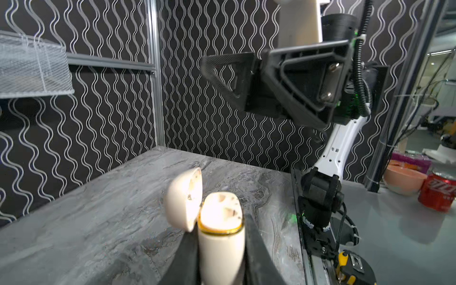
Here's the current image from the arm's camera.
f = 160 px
(1) Would you mind estimating how wide the lid at pixel 184,194 is, in inches?
Solution: 0.7 in.
(2) What's the distance to the lid at pixel 184,194 from the camera position, in inches?
Solution: 3.0 in.
